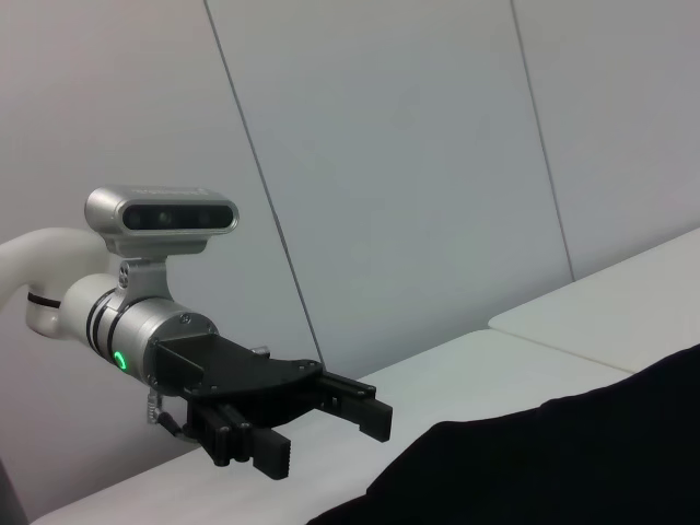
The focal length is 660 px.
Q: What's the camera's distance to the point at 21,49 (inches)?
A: approx. 28.9 in
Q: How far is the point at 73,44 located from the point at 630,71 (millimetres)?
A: approx. 742 mm
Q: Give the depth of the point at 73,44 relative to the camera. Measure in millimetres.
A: approx. 749 mm
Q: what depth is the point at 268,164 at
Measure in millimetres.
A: approx. 834 mm
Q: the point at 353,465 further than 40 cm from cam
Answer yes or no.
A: yes
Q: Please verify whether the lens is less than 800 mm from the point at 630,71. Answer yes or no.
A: no
